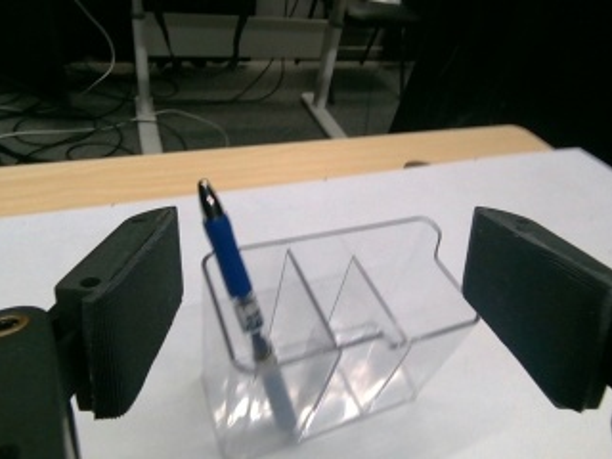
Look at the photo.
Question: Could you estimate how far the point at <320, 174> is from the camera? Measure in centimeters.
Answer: 45.4

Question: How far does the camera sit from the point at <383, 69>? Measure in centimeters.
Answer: 224.6

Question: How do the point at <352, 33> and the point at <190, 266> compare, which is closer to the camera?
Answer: point at <190, 266>

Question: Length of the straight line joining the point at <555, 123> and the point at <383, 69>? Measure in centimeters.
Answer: 129.2

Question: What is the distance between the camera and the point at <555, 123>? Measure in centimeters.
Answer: 111.9

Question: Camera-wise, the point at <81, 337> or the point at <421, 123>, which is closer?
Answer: point at <81, 337>

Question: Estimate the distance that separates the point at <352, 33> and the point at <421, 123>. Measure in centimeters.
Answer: 97.4

